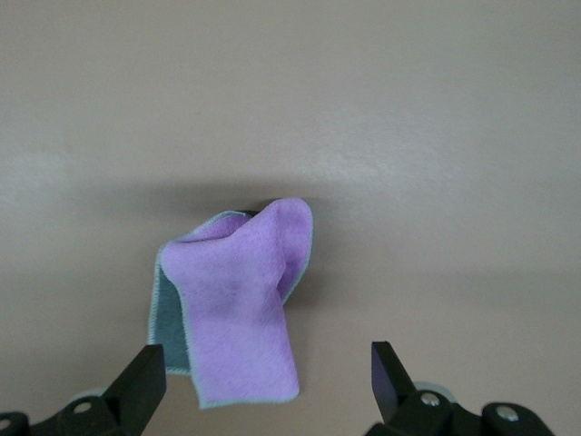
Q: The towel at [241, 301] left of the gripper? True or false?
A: True.
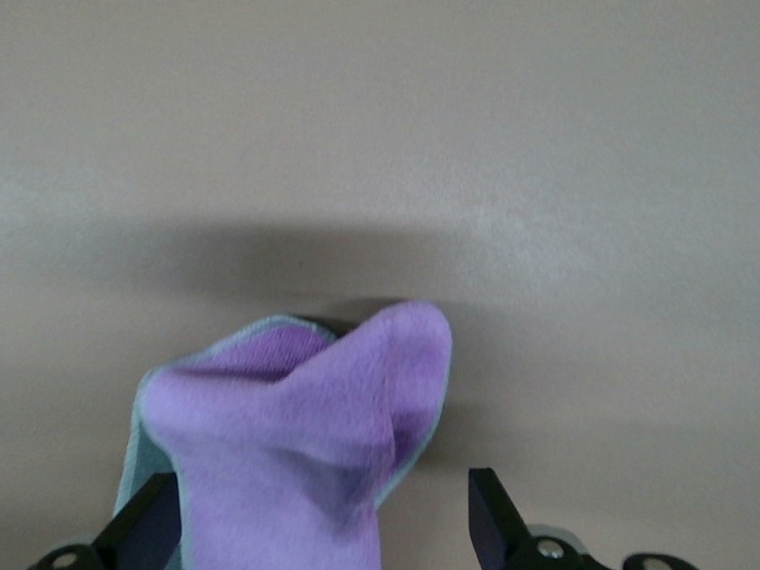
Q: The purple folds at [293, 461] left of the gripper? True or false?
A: True.
